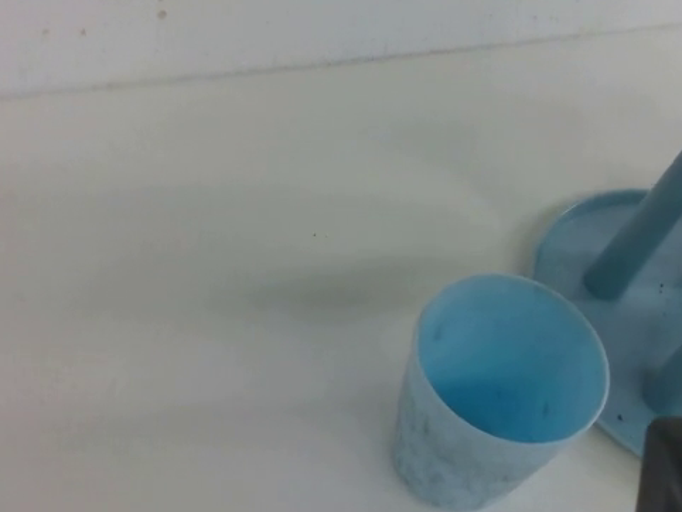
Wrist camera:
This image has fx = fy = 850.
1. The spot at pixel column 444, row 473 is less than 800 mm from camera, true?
yes
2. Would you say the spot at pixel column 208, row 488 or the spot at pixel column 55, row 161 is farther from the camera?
spot at pixel column 55, row 161
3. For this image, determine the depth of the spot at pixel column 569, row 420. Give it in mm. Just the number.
337
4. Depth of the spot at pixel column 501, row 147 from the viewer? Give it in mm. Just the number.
564
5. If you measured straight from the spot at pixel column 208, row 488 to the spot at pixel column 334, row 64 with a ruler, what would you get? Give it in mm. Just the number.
323
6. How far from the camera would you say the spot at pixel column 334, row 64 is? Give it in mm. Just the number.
593
